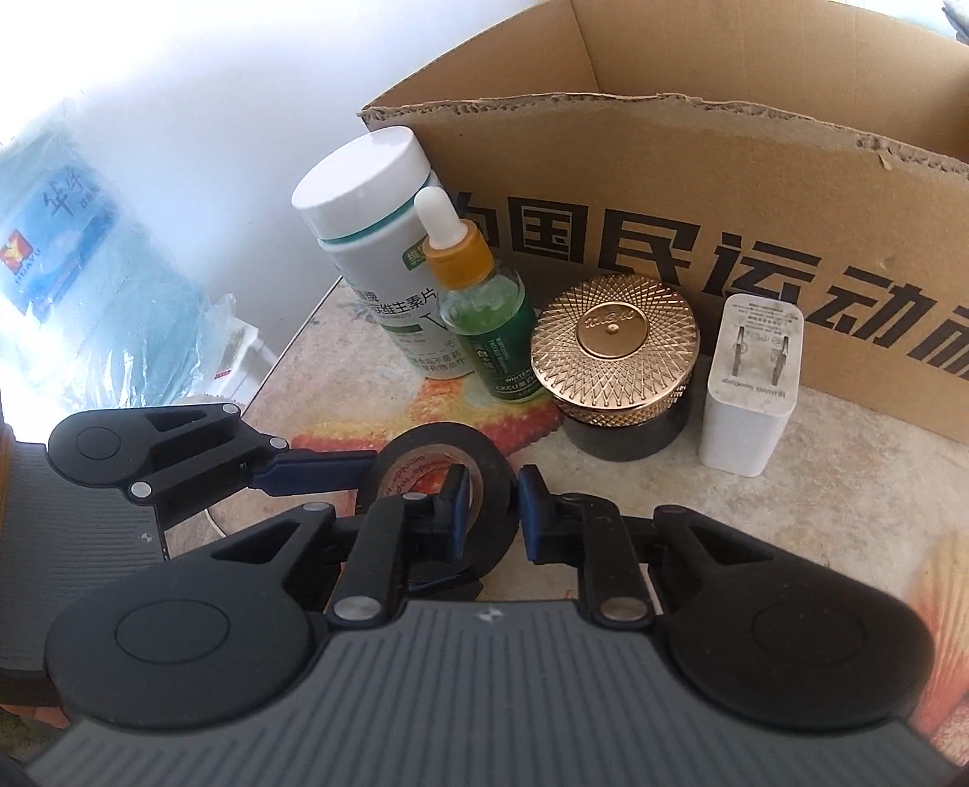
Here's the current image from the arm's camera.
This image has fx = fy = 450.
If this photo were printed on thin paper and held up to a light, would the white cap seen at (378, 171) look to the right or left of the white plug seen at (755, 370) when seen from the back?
right
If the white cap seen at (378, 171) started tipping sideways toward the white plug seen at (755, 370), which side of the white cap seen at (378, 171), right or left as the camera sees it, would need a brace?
right
